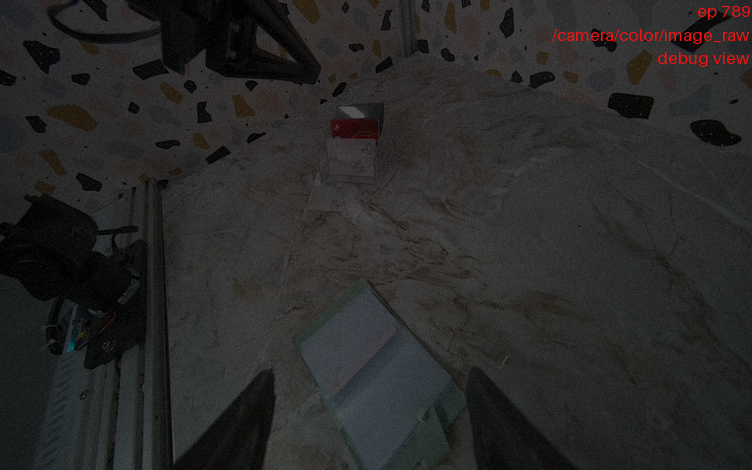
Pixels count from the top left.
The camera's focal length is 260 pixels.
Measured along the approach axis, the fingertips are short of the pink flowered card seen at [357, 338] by 5.4 in.
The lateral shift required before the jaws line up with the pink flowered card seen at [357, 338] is 0.4 in left.
